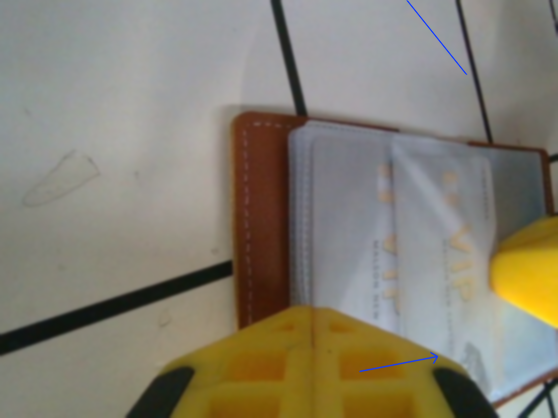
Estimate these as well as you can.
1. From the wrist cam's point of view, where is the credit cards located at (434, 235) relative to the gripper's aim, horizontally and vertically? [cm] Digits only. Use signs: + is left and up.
(-4.1, +0.4)
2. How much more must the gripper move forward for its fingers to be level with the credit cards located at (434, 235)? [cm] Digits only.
3.6
